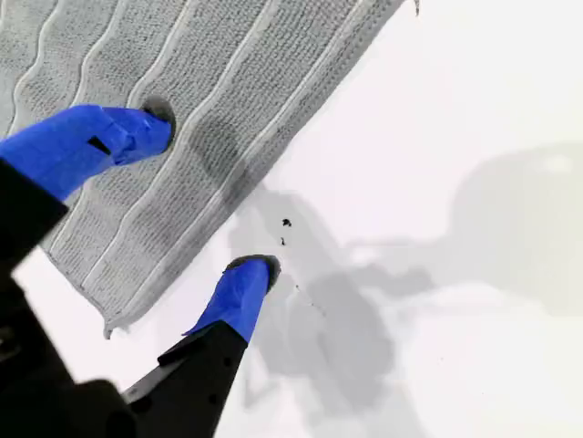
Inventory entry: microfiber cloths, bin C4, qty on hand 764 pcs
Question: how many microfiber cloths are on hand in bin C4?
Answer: 764 pcs

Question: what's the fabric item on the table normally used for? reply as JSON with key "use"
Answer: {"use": "wiping and drying surfaces or dishes"}

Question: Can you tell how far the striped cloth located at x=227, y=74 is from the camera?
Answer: Its depth is about 15.4 centimetres.

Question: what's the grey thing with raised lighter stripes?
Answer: a cloth or towel

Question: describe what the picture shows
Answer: A gripper with blue-wrapped, dark-tipped fingers is over a white surface with a grey striped cloth and a few small dark specks on it.

